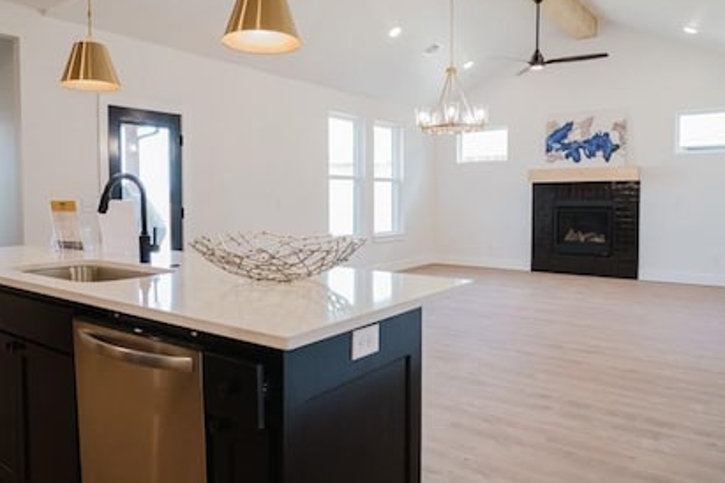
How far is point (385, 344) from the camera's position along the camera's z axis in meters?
1.55

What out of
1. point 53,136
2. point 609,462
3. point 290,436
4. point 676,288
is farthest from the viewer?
point 676,288

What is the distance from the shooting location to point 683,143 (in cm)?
784

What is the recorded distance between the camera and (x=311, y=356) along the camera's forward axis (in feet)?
4.16

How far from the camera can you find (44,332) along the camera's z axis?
1.74 meters

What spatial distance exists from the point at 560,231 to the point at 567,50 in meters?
2.60

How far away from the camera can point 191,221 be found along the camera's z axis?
5629 mm

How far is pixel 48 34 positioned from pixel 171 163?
1564mm

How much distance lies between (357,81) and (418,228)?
2788mm

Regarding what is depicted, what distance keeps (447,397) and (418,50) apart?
5238 mm

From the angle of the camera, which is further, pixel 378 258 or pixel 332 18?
pixel 378 258

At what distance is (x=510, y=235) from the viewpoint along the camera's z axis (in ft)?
30.0

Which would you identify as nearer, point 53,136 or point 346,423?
point 346,423

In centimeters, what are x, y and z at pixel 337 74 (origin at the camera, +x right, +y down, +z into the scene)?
(-33, -210, 721)

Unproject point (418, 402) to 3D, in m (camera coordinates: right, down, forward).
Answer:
(0.16, 0.49, 1.75)

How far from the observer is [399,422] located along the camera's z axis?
65.0 inches

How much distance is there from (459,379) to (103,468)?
8.31ft

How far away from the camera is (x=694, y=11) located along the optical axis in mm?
6063

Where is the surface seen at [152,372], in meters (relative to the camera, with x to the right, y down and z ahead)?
(-0.53, 0.33, 1.40)

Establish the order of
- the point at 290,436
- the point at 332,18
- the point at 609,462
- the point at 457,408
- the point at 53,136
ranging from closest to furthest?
the point at 290,436, the point at 609,462, the point at 457,408, the point at 53,136, the point at 332,18

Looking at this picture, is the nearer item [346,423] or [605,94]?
[346,423]

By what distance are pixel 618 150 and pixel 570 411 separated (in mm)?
5951

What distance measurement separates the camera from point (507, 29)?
24.7ft
